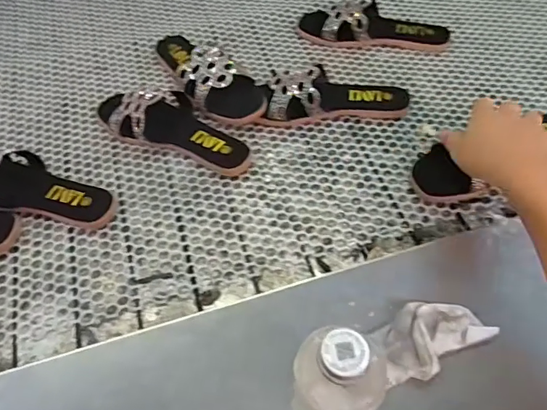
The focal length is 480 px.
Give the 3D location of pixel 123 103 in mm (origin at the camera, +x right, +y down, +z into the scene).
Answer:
(-206, -139, 655)

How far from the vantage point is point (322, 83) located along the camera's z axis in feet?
2.300

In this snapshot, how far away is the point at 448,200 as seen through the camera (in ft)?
1.962

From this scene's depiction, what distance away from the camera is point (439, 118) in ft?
2.243

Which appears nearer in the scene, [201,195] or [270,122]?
[201,195]

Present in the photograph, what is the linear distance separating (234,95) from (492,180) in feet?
1.191

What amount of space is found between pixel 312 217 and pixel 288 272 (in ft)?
0.264

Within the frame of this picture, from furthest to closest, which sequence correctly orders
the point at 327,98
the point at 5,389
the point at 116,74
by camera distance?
1. the point at 116,74
2. the point at 327,98
3. the point at 5,389

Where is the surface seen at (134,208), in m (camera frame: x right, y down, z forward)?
(-0.176, 0.004, 0.608)

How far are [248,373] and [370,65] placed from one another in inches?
20.34

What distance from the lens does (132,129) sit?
635 mm

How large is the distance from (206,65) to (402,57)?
0.317 meters

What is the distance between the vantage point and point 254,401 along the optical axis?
17.40 inches

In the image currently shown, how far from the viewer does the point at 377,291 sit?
0.502 meters

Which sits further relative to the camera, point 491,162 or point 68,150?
point 68,150

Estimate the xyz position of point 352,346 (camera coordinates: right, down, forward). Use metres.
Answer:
(0.047, 0.085, 0.293)

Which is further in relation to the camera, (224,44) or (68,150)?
(224,44)

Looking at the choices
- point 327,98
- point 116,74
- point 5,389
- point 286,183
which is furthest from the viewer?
point 116,74

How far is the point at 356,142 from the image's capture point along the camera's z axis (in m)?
0.663

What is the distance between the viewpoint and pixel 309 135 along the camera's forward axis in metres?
0.674

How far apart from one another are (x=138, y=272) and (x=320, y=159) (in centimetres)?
27.5

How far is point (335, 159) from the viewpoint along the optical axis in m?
0.647

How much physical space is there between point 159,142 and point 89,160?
9.8 centimetres
